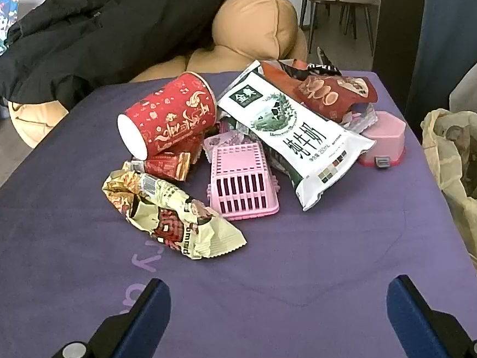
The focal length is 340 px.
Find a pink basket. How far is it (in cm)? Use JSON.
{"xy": [242, 177], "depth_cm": 27.4}
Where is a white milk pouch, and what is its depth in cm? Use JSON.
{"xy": [300, 136], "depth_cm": 30.0}
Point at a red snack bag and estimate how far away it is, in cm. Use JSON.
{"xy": [327, 89], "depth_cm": 33.3}
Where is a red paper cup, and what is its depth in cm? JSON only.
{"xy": [168, 120], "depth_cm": 29.8}
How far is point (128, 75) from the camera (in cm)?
61.9
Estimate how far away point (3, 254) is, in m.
0.262
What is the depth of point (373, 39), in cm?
256.8
